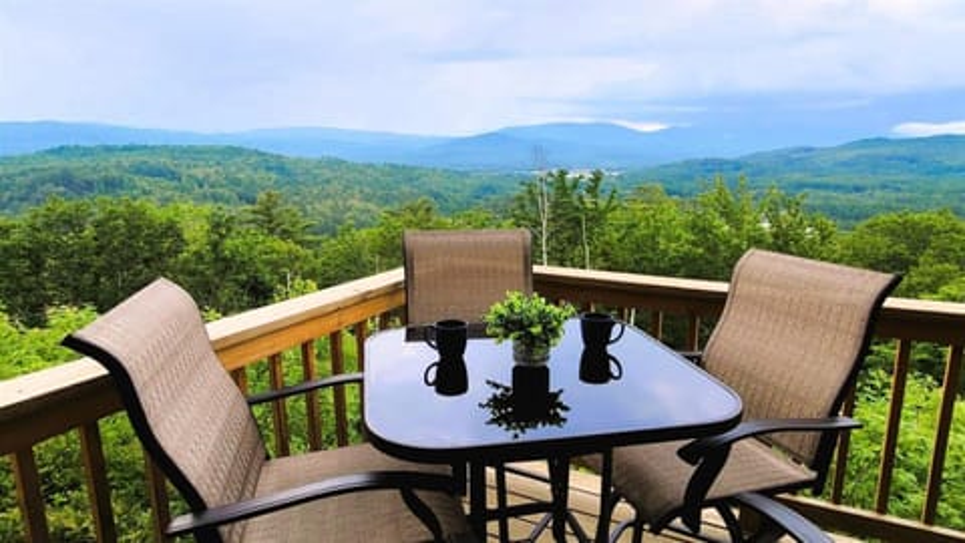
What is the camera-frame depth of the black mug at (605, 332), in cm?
198.2
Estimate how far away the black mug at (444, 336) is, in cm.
189.3
